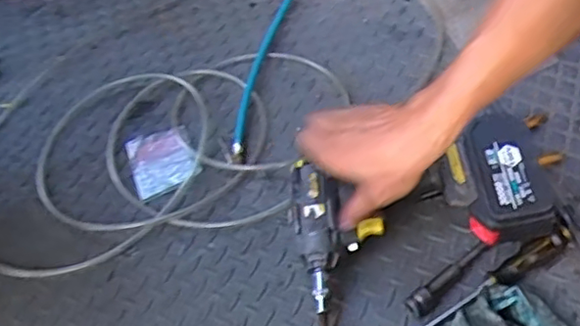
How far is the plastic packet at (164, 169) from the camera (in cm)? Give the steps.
Edges: (131, 172), (194, 151)
Real size ~ 8.7 cm
Size in the image = sqrt((194 - 131)**2 + (172 - 151)**2) = 66 px
Focal length ~ 590 px
Depth = focal length * real size / size in the image = 590 * 8.7 / 66 = 77.8 cm
